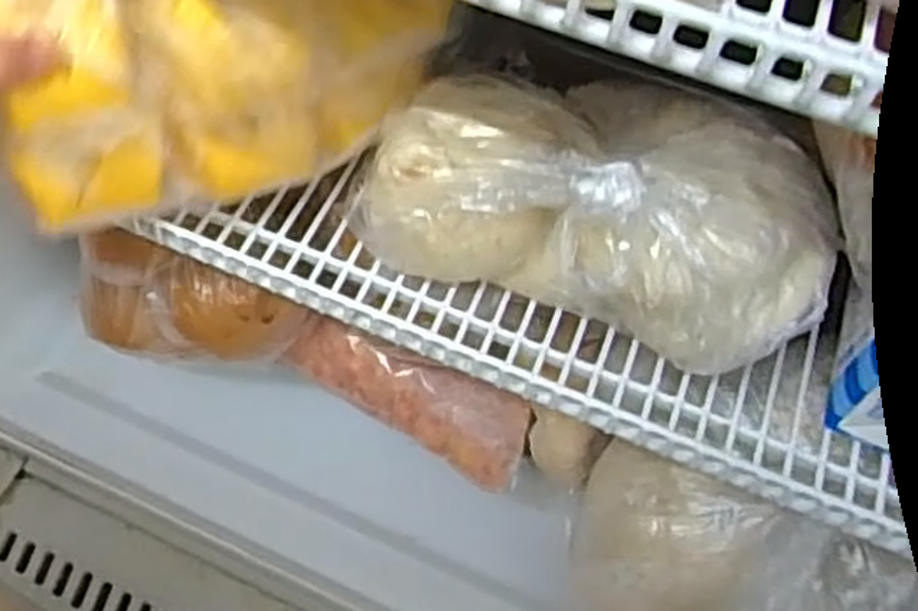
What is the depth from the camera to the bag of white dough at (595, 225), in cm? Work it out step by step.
Edge pixels: (386, 122), (833, 278)
True span parallel to the image plane ~ 19.2 cm
Span in pixels = sqrt((833 - 386)**2 + (278 - 122)**2) = 473 px
Focal length ~ 950 px
Depth = focal length * true span / span in pixels = 950 * 19.2 / 473 = 38.6 cm
